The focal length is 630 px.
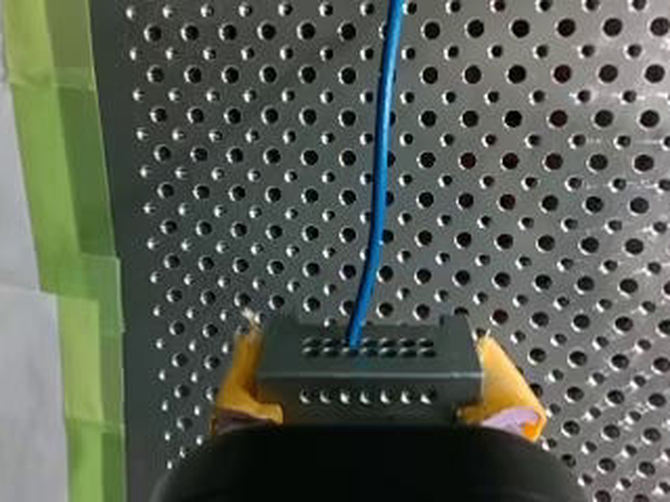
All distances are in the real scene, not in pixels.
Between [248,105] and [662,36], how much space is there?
0.642 feet

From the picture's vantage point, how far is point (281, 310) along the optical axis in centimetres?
34.8

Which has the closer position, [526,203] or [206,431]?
[526,203]

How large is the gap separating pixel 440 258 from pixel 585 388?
0.10 m

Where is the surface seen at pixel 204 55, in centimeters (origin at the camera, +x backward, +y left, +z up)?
(-32.4, 6.6, 9.8)

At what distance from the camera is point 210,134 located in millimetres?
333

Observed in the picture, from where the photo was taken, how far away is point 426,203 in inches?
12.66

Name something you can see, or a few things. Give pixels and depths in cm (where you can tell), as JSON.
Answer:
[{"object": "blue cable", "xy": [375, 189]}, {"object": "black connector", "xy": [371, 367], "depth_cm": 11.4}]

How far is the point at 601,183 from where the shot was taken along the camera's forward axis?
0.30 m

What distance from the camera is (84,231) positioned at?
363 millimetres

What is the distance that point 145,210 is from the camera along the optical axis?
352 mm

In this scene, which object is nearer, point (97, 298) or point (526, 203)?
point (526, 203)

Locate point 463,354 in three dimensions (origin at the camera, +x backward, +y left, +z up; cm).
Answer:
(-11.6, -2.4, -1.9)

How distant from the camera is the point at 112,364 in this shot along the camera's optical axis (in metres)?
0.38

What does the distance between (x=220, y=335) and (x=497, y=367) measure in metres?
0.26

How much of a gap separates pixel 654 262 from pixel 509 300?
0.07 meters

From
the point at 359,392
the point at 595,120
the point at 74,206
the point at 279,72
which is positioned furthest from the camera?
the point at 74,206

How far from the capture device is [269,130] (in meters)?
0.33
